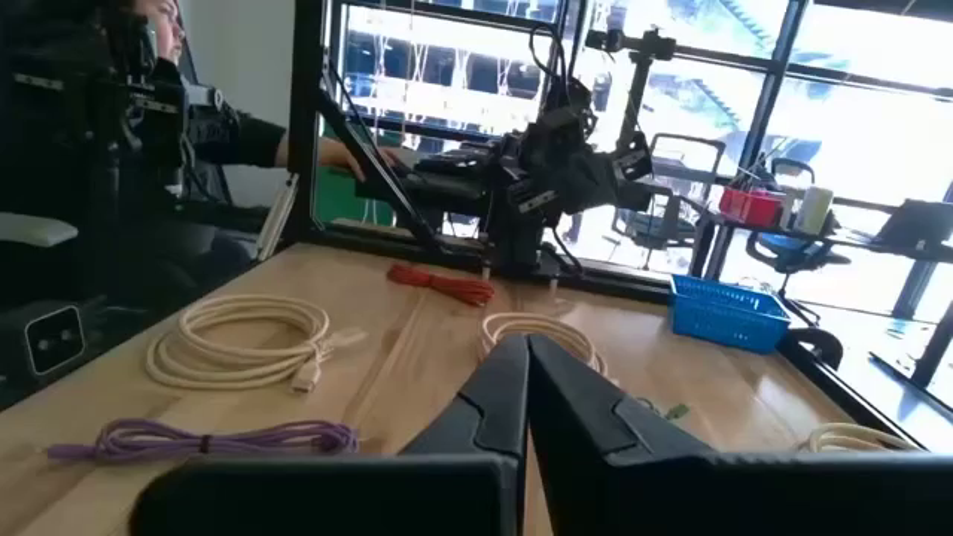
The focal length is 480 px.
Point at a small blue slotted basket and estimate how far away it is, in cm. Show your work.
Location: (722, 313)
Opposite edges: (673, 302), (787, 328)
Size in pixels = √((787 − 673)² + (328 − 302)²) = 117 px
Actual size ≈ 14.8 cm
Depth = focal length × actual size ÷ size in pixels = 480 × 14.8 ÷ 117 = 60.7 cm
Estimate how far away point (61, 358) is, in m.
0.367
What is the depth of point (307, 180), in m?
0.748
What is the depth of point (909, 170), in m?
3.517
